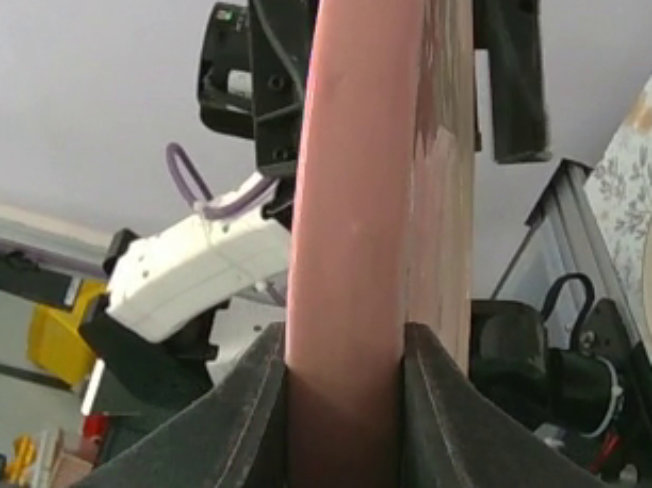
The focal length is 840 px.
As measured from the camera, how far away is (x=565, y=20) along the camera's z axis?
31.44 inches

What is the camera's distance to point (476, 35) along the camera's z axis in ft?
1.107

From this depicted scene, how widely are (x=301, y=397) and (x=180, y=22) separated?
76.6 centimetres

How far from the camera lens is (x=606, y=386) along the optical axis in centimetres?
64.8

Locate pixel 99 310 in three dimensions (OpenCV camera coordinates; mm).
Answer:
(-164, 48, 612)

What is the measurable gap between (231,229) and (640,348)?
350mm

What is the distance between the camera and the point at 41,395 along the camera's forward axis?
10.526ft

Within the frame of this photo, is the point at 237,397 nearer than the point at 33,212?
Yes

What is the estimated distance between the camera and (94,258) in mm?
969

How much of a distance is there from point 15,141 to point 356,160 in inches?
34.90

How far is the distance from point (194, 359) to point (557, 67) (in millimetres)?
462

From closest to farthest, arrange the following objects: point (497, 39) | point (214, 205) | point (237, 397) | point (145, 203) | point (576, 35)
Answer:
point (237, 397) < point (497, 39) < point (214, 205) < point (576, 35) < point (145, 203)

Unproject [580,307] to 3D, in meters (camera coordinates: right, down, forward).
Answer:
(0.241, 0.060, 0.783)

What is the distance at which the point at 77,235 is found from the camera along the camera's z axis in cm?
98.3

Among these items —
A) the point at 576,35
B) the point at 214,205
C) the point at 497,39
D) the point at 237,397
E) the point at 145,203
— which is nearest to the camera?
the point at 237,397

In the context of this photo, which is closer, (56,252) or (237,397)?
(237,397)

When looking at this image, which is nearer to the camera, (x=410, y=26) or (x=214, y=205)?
(x=410, y=26)

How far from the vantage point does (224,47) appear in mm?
431

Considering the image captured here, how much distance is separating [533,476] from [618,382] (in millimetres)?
616

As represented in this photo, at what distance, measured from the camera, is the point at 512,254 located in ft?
3.223

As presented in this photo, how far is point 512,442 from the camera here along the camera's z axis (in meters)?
0.089

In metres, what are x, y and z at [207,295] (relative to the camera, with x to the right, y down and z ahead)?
(-0.081, 0.035, 0.582)

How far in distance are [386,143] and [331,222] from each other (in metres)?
0.013
